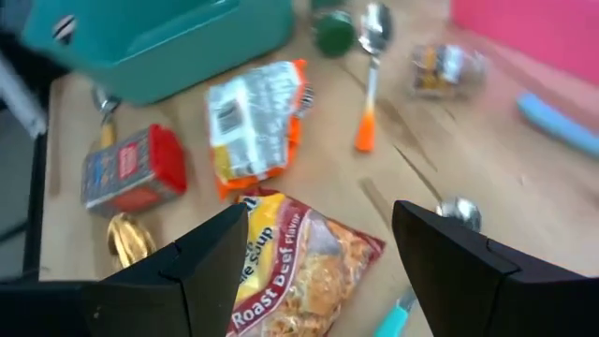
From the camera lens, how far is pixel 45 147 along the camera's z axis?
403 millimetres

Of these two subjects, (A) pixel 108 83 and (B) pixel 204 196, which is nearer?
(B) pixel 204 196

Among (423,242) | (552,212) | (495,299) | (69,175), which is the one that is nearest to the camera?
(495,299)

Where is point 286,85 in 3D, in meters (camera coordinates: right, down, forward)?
(-0.010, -0.074, 0.278)

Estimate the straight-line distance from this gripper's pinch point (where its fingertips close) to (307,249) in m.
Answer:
0.106

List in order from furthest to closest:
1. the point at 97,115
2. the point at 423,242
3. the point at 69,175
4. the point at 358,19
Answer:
the point at 97,115, the point at 69,175, the point at 358,19, the point at 423,242

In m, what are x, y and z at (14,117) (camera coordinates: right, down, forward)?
(-0.429, -0.075, 0.459)

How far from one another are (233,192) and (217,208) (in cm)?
2.1

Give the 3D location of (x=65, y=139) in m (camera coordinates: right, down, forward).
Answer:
(-0.306, -0.037, 0.399)

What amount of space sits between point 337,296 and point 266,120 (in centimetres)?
15.4

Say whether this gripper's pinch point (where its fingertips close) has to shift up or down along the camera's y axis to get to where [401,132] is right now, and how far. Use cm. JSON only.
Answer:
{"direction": "up", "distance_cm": 4.9}

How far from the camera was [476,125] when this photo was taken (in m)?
0.252

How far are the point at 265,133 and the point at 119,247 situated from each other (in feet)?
0.523

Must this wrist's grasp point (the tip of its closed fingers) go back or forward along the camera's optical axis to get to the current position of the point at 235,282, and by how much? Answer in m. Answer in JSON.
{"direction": "back", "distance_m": 0.018}

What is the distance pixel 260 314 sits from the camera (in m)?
0.190

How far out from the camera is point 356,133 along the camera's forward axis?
281 mm

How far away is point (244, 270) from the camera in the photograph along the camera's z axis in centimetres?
20.3

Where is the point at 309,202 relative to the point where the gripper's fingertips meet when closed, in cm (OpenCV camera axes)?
(-0.1, 1.2, 15.2)

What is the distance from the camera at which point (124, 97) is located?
0.365 meters

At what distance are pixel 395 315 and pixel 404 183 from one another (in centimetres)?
10.0

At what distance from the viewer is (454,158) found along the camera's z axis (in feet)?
0.801

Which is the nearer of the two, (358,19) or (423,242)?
(423,242)

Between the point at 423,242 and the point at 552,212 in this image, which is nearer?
the point at 423,242

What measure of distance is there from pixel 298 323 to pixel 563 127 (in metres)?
0.234

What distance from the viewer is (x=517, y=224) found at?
0.688 feet

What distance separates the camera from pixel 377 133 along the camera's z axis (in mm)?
274

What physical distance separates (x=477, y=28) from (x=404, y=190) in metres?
0.181
